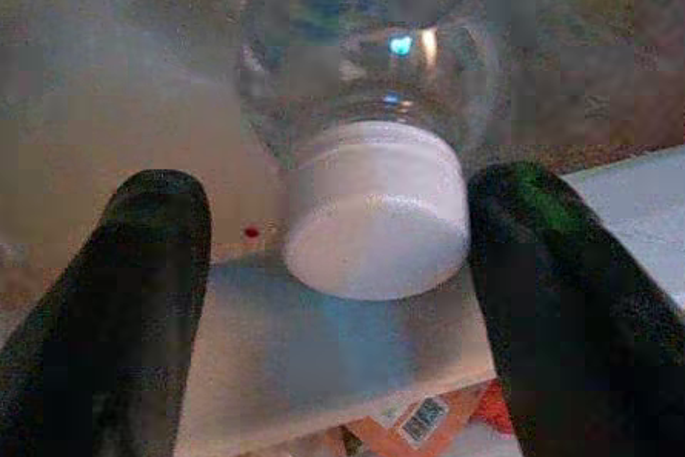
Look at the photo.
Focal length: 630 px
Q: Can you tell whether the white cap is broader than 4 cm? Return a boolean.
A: False
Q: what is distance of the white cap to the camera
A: 8.7 cm
